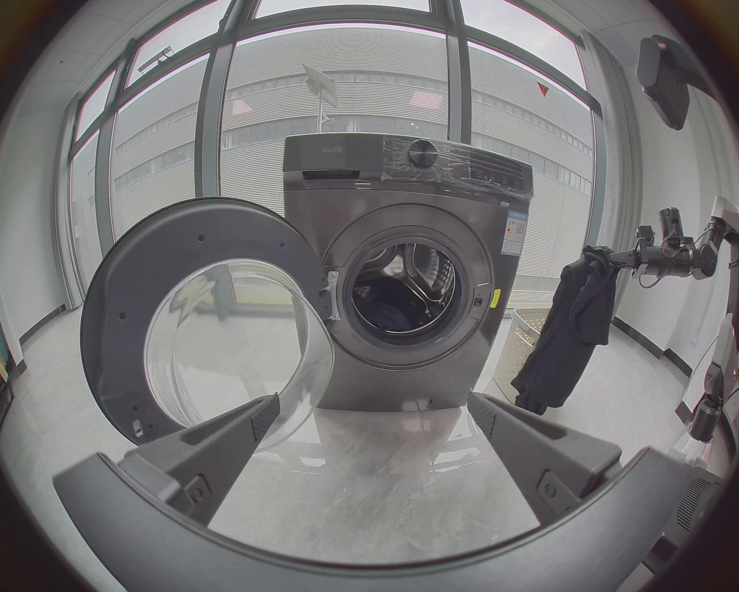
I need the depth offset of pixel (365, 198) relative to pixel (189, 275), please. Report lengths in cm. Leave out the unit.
20.1
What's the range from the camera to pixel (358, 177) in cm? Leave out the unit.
36.9
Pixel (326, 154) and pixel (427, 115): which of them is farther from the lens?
pixel (427, 115)
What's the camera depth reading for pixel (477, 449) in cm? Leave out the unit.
51.4
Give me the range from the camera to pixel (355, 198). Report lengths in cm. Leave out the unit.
39.0
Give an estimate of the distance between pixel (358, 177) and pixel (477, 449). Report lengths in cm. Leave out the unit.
86.3
